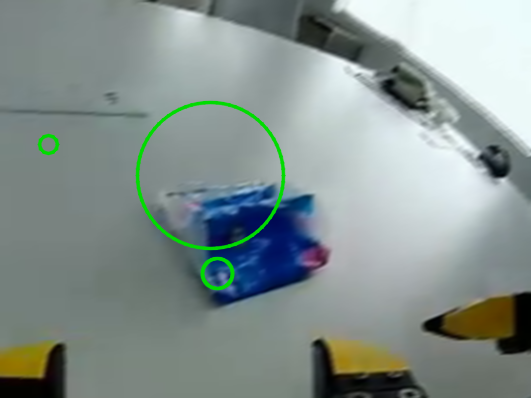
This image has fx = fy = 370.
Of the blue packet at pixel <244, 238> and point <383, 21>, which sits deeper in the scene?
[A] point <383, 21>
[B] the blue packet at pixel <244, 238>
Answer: [A] point <383, 21>
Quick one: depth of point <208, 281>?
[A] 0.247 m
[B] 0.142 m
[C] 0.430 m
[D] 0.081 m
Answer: [A] 0.247 m
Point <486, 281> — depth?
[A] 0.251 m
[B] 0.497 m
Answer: [B] 0.497 m
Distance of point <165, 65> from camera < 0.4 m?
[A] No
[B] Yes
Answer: [A] No
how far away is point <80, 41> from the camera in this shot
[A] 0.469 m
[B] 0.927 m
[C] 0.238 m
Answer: [A] 0.469 m
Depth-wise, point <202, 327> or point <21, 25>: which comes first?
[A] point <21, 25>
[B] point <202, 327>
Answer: [B] point <202, 327>
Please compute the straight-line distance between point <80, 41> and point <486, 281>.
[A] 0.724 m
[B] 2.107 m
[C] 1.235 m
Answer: [A] 0.724 m
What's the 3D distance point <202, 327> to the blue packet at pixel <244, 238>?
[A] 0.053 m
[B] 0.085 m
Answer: [B] 0.085 m
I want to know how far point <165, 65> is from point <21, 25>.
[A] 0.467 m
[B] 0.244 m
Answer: [B] 0.244 m
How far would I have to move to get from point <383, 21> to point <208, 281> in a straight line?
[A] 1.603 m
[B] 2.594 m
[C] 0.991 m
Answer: [B] 2.594 m
